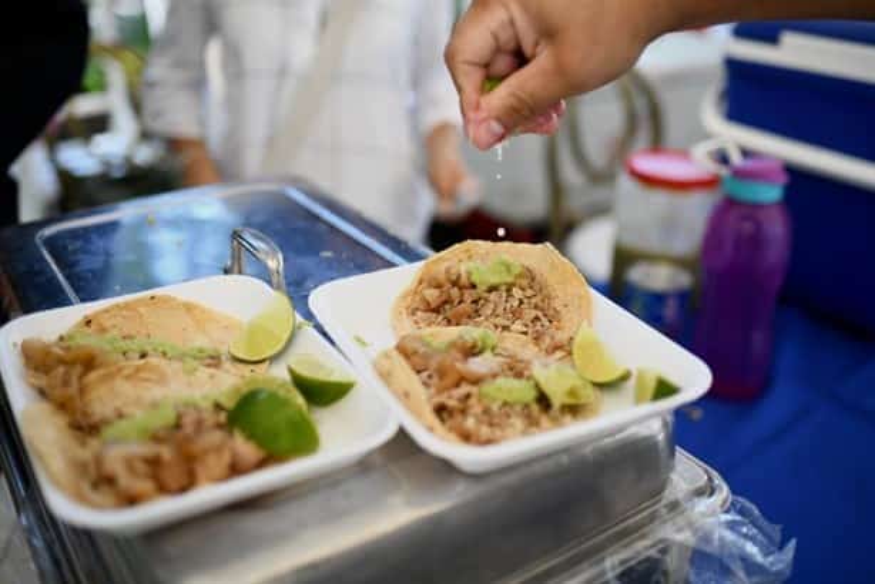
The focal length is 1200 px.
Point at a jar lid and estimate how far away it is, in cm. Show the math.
Location: (670, 170)
Edges: (626, 160), (718, 181)
Size in the image = √((718 − 626)² + (181 − 160)²) = 94 px
Physical size ≈ 8.4 cm
Distance = focal length × physical size ÷ size in the image = 1200 × 8.4 ÷ 94 = 107.2 cm
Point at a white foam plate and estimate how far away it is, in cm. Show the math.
Location: (612, 324)
Edges: (318, 318), (697, 398)
Size in the image = √((697 − 318)² + (398 − 318)²) = 387 px
Physical size ≈ 21.3 cm
Distance = focal length × physical size ÷ size in the image = 1200 × 21.3 ÷ 387 = 66.0 cm
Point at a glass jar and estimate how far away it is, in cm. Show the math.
Location: (661, 212)
Edges: (619, 298), (683, 151)
Size in the image = √((683 − 619)² + (298 − 151)²) = 160 px
Physical size ≈ 14.9 cm
Distance = focal length × physical size ÷ size in the image = 1200 × 14.9 ÷ 160 = 111.8 cm
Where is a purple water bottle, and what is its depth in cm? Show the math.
Location: (743, 278)
Edges: (728, 395), (757, 158)
Size in the image = √((757 − 728)² + (395 − 158)²) = 239 px
Physical size ≈ 19.6 cm
Distance = focal length × physical size ÷ size in the image = 1200 × 19.6 ÷ 239 = 98.4 cm
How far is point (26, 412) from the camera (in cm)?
58.9
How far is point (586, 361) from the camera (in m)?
0.65
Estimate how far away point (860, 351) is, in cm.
105.9
